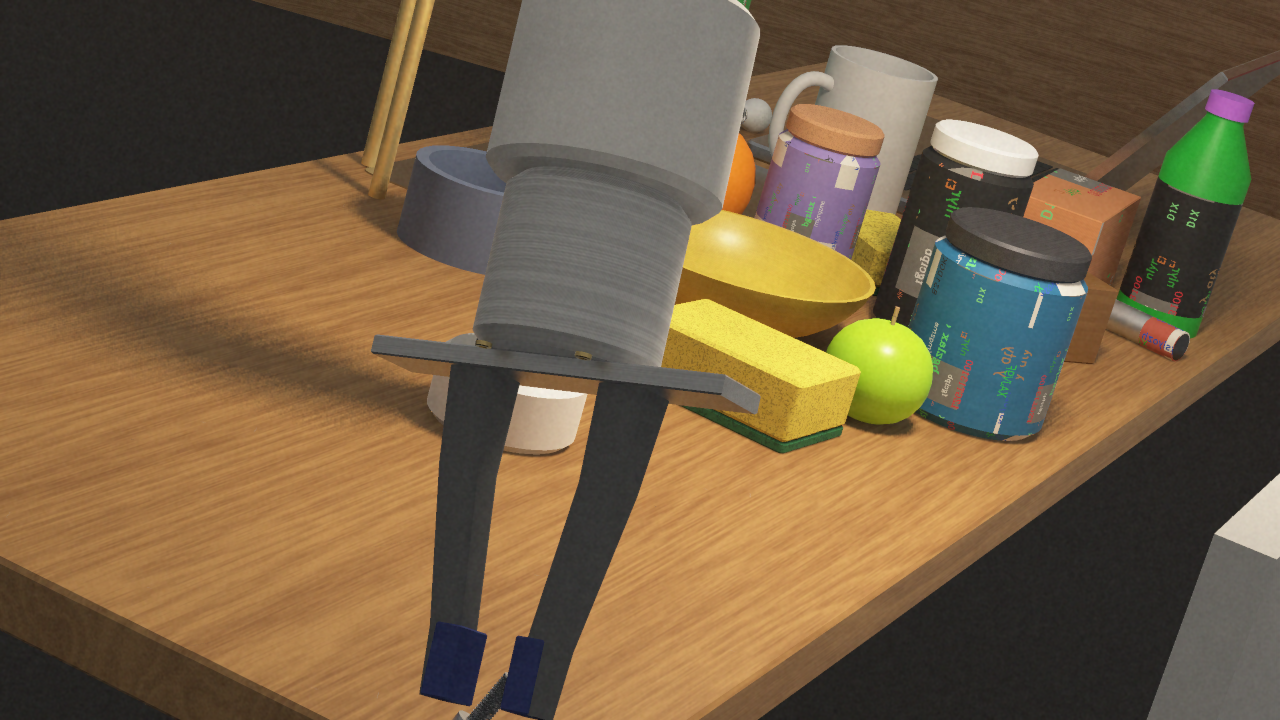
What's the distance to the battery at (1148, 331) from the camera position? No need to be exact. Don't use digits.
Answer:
One hundred eighty centimetres.
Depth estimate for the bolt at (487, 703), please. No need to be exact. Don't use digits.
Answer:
Seventy-eight centimetres.
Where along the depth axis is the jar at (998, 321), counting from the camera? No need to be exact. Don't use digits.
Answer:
One hundred fifty centimetres.
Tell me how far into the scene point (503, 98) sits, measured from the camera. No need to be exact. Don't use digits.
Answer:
Eighty centimetres.
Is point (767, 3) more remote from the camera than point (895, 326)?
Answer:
Yes.
